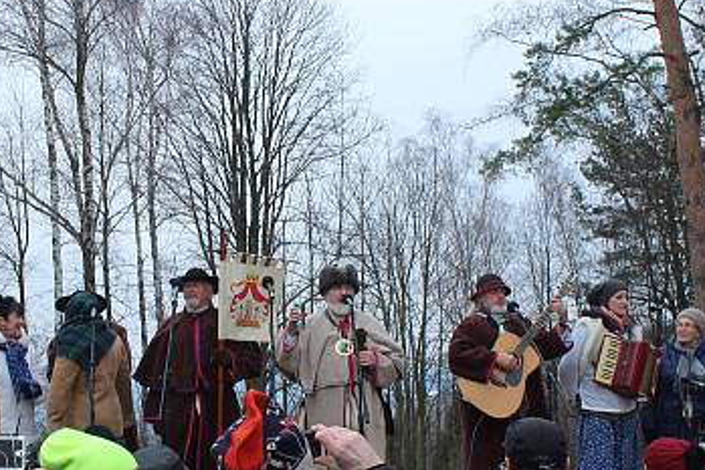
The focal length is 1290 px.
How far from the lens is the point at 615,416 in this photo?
33.3ft

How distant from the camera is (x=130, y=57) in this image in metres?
26.3

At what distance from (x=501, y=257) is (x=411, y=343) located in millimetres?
5349

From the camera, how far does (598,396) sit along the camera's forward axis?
10.1 metres

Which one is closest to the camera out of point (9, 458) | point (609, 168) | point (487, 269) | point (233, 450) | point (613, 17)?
point (233, 450)

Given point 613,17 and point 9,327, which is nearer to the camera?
point 9,327

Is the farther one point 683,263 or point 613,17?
point 683,263

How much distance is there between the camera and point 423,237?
4433 cm

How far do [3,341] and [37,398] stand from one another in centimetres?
59

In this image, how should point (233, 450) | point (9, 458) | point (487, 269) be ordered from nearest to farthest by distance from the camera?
point (233, 450)
point (9, 458)
point (487, 269)

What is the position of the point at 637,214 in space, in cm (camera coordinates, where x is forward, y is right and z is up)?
(3121, 671, 46)

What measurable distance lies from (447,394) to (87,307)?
31116mm

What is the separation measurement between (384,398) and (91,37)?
1493 centimetres

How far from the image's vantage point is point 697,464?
584 cm

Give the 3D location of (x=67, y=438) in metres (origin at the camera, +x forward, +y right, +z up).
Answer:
(3.74, -0.84, -0.60)

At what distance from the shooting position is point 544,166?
144 ft

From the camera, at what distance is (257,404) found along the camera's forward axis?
11.4 ft

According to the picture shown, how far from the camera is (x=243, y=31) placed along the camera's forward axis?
111ft

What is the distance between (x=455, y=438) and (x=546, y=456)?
32.0 metres

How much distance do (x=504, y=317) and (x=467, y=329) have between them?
1.24 feet

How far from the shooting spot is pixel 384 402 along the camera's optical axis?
1067 centimetres

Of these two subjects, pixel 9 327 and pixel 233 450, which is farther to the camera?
pixel 9 327

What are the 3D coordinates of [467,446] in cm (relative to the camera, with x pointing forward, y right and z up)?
(1066, 94, -174)
